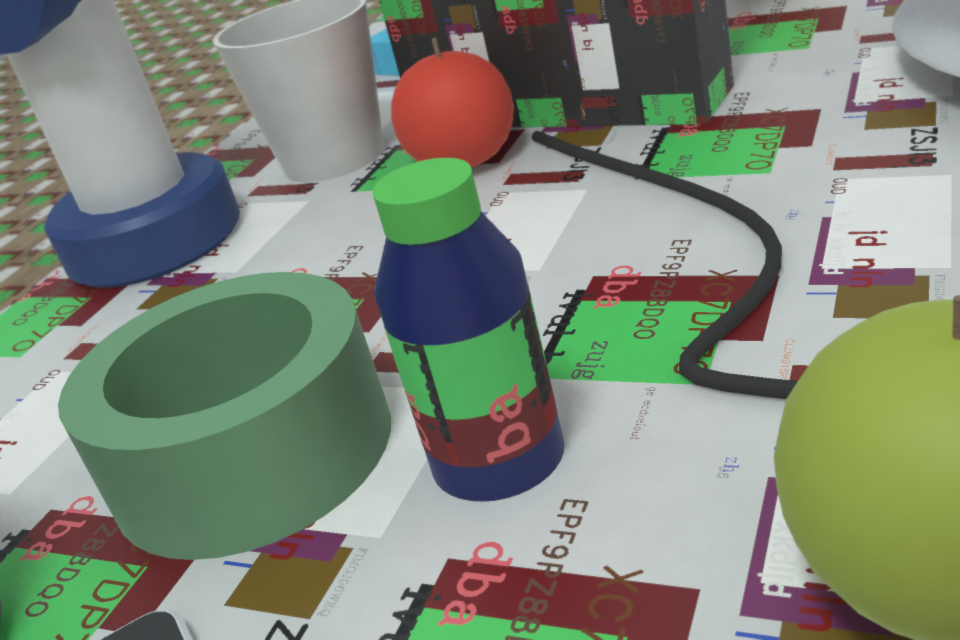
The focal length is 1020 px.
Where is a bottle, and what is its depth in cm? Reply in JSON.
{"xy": [464, 335], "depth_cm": 30.1}
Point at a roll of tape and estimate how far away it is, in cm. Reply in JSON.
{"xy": [243, 443], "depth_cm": 32.1}
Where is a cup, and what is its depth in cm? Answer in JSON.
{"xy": [309, 84], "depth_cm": 56.8}
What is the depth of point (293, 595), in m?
0.318
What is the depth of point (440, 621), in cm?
29.6
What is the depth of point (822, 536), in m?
0.233
